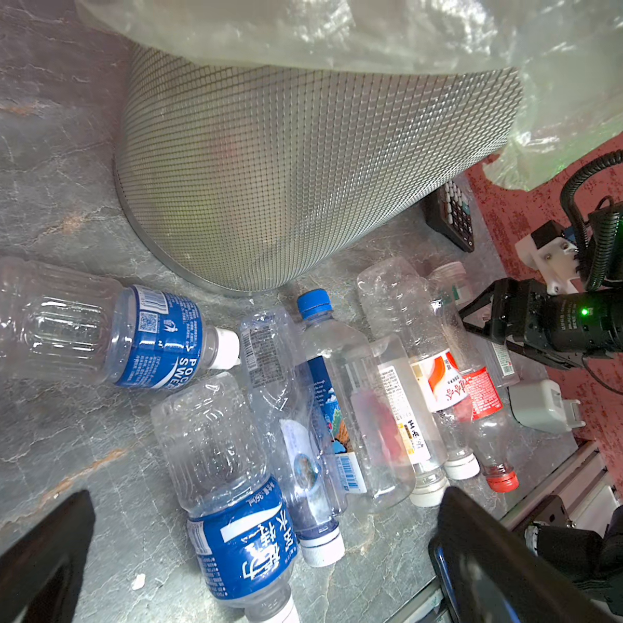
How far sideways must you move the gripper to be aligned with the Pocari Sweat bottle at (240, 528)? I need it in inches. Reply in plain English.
I need to move sideways to line up with the Pocari Sweat bottle at (240, 528), and the move is 0.6 in left.
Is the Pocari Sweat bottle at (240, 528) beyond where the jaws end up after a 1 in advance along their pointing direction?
Yes
